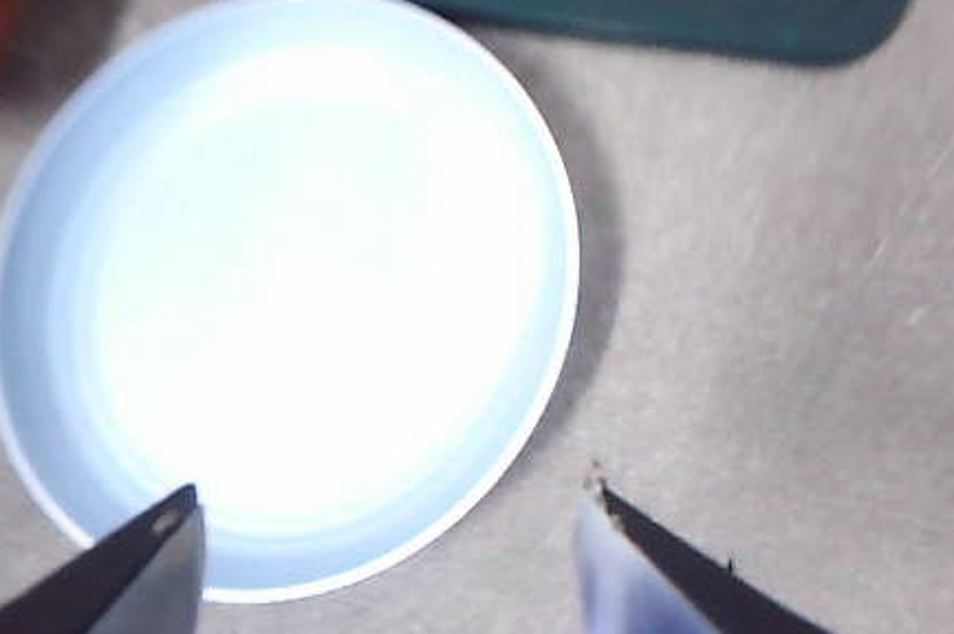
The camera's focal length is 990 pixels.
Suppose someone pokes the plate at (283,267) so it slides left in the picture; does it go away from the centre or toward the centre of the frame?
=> Away from the centre.
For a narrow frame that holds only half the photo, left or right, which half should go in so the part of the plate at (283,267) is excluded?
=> Right.
